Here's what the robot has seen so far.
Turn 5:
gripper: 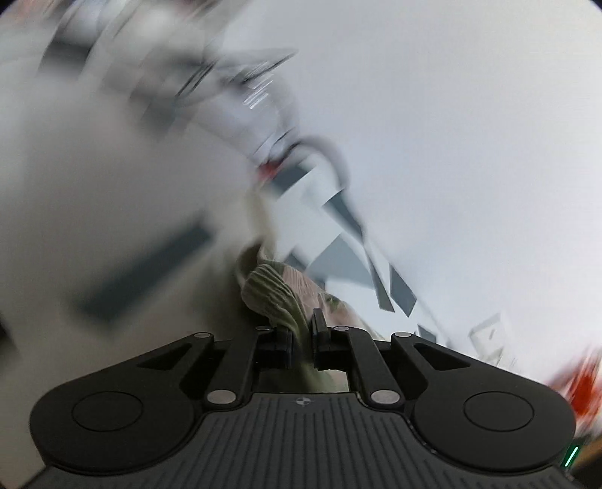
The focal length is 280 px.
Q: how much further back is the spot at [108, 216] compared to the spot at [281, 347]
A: roughly 5.5 centimetres
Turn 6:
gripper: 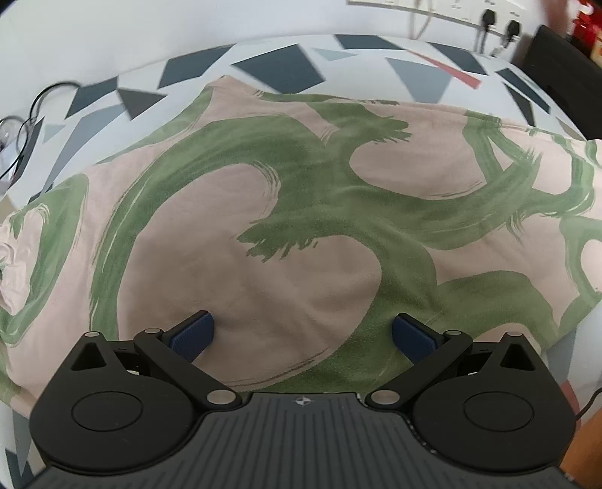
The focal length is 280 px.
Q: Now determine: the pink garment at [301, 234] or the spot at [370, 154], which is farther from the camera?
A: the spot at [370, 154]
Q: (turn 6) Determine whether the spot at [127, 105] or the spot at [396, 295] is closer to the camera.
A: the spot at [396, 295]
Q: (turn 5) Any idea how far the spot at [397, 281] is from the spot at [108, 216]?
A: roughly 49.8 centimetres
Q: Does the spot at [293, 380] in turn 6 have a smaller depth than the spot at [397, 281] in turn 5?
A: yes
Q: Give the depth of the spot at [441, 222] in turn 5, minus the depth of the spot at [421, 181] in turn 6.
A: 33.0 centimetres
